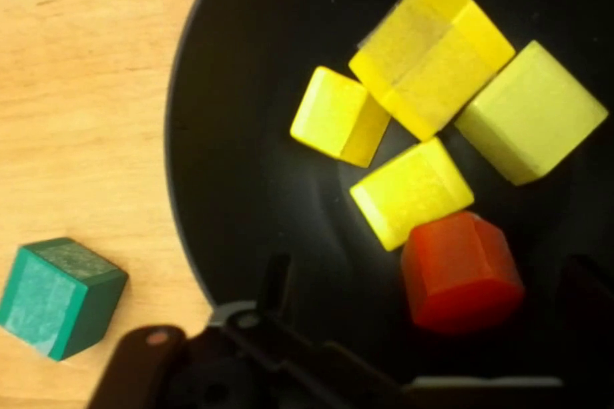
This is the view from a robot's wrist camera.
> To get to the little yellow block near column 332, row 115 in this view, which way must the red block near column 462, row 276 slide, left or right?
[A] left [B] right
A
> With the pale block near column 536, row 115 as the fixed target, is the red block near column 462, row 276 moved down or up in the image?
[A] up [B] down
A
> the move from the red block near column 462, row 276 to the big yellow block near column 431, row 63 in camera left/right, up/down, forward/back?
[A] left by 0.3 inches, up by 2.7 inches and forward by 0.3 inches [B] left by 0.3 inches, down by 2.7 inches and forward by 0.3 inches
A
